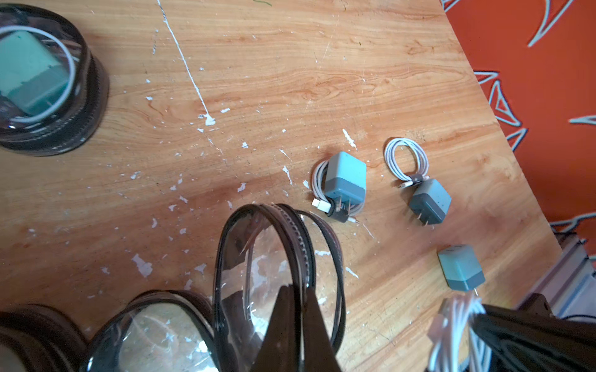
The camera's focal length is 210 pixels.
(1) What distance separates the surface at (196, 232) from the camera?
Solution: About 7.6 in.
(2) So how far away from us is the surface at (514, 271) in this picture?
Solution: About 13.0 in.
(3) How far back from the lens is the surface at (521, 303)?
Solution: About 12.5 in.
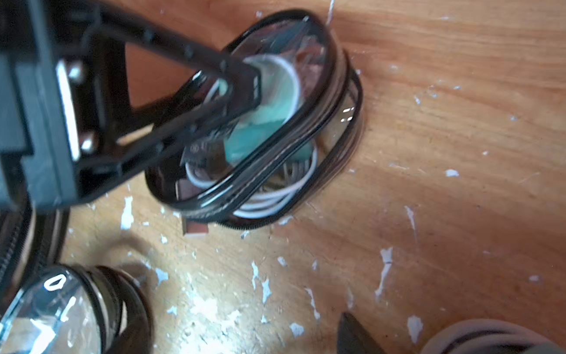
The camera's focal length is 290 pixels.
(4) What distance separates the teal adapter at (256, 125) from the camera?
Solution: About 5.1 in.
(5) So how far away from us is the surface at (442, 115) in this picture?
Solution: About 6.0 in.
(6) How far back from the lens is the surface at (193, 334)?
Solution: About 6.2 in.
